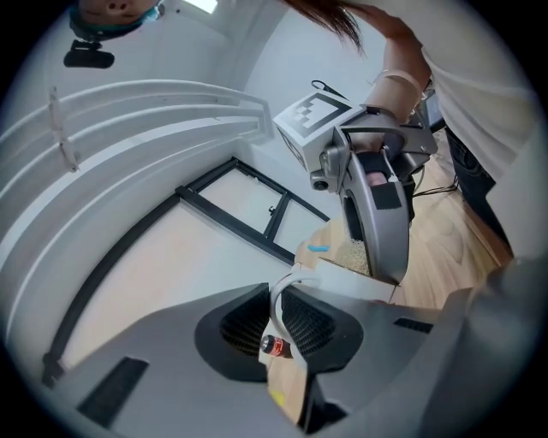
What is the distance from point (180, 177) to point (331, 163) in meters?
1.168

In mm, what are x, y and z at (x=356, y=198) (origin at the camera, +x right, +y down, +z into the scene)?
(76, -19, 107)

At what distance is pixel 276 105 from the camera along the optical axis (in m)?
1.648

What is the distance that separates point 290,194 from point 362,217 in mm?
1288

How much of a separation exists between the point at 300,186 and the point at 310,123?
1271 mm

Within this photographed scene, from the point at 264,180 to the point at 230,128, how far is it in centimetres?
76.3

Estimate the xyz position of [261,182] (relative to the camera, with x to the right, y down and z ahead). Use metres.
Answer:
(-0.152, -0.417, 1.452)

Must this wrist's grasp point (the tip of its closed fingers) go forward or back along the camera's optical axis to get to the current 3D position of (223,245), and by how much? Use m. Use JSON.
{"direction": "forward", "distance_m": 0.794}

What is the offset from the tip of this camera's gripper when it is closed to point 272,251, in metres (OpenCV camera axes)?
(-0.023, 0.182, 0.813)

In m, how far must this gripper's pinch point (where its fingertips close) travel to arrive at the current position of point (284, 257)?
0.847

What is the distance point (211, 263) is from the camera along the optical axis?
2.630 ft

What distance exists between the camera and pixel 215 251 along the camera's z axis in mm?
859

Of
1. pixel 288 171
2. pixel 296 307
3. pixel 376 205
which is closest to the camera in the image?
pixel 296 307

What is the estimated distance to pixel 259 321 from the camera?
69mm

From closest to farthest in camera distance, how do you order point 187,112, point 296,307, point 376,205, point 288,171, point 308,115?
point 296,307 → point 376,205 → point 308,115 → point 187,112 → point 288,171

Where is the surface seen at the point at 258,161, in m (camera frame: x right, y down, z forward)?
(-0.192, -0.667, 1.416)

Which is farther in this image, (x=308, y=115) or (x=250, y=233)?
(x=250, y=233)

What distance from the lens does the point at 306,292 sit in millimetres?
70

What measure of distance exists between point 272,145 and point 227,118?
652 mm

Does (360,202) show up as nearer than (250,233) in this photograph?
Yes

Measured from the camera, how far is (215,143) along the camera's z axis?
1.093m

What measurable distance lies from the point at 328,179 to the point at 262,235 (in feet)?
2.817

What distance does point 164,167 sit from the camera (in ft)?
2.299

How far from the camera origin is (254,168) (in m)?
1.477

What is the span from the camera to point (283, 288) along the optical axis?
76mm

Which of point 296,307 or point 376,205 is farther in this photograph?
point 376,205

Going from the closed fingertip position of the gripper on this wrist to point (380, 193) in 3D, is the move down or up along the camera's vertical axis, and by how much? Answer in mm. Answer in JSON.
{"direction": "up", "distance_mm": 74}
